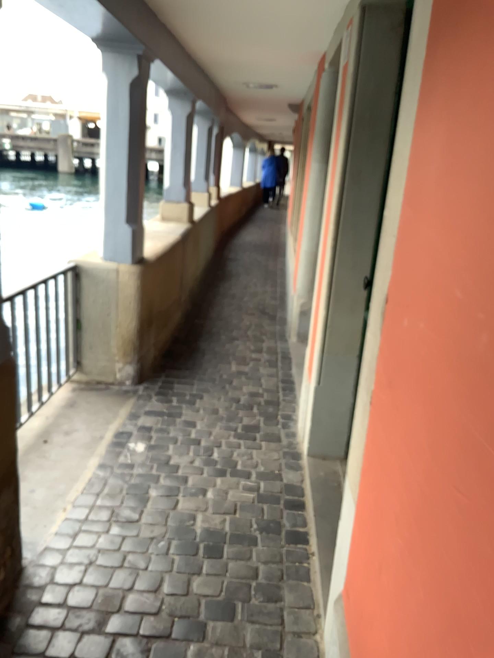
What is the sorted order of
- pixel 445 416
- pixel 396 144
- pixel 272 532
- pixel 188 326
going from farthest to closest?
pixel 188 326, pixel 272 532, pixel 396 144, pixel 445 416

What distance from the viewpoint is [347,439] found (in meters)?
2.47

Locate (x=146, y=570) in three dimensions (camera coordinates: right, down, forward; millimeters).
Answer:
(-336, 843, 1873)

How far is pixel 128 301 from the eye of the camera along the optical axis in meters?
3.22

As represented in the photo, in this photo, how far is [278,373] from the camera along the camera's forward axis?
12.1 feet

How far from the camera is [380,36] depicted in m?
2.12

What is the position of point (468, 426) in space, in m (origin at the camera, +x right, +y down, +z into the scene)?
(0.26, 0.12, 0.66)

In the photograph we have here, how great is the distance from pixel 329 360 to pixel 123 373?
56.8 inches

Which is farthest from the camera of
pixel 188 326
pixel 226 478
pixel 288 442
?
pixel 188 326

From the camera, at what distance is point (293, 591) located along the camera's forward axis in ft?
5.99

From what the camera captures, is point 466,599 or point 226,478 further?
point 226,478

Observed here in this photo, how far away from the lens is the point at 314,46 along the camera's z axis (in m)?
3.63

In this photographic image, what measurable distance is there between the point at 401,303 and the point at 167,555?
137 cm

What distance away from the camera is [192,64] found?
4.39 meters

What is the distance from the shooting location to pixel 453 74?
854 millimetres

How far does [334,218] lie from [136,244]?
1.35m

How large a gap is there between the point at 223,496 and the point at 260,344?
6.45ft

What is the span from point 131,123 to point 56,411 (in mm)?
1600

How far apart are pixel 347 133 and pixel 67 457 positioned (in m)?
1.89

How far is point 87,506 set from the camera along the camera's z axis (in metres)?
2.20

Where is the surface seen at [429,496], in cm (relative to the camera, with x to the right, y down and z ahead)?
(26, 24, 78)

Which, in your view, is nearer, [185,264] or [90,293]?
[90,293]
